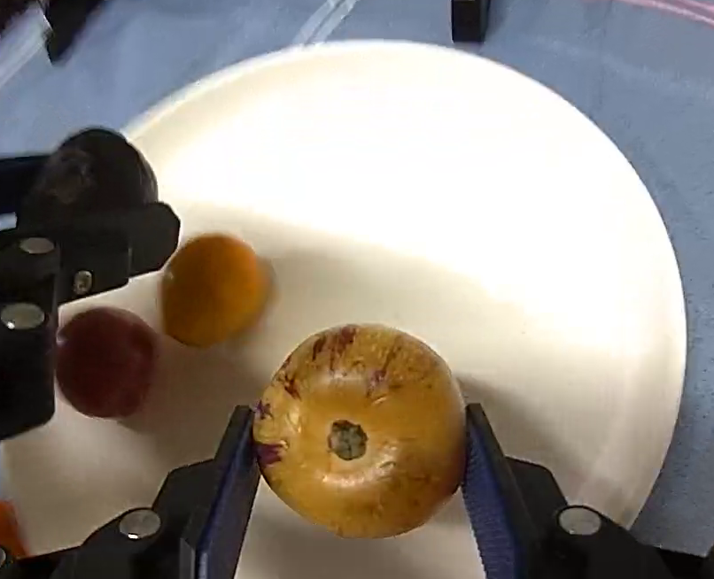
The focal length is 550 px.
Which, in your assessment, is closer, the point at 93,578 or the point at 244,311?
the point at 93,578

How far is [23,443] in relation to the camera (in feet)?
0.579

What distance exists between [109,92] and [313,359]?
0.959 ft

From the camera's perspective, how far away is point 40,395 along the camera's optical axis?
0.072 m

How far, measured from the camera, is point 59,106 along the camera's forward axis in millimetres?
326

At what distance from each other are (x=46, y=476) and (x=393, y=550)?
0.130 m

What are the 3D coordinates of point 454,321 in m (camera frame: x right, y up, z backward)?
(0.033, -0.011, -0.184)

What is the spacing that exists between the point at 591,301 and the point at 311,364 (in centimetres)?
10.4

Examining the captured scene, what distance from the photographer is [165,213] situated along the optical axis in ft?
0.434

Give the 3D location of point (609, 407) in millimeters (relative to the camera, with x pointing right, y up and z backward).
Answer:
(74, -35, -146)

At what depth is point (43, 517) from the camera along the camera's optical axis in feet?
0.520

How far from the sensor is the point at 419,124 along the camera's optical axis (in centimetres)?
22.1

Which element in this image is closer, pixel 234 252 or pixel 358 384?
pixel 358 384

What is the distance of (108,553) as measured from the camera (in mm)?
67

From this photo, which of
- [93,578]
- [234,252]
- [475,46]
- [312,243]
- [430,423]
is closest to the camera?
[93,578]

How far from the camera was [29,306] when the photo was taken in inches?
2.87

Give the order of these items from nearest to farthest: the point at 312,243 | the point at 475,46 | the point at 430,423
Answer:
the point at 430,423
the point at 312,243
the point at 475,46

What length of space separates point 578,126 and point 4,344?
0.615ft

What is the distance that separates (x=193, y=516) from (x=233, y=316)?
11.1 cm

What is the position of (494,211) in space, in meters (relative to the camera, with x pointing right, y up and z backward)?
(0.051, 0.029, -0.197)

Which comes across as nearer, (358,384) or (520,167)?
(358,384)

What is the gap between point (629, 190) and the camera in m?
0.165

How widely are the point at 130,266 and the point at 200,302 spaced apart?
2.19 inches
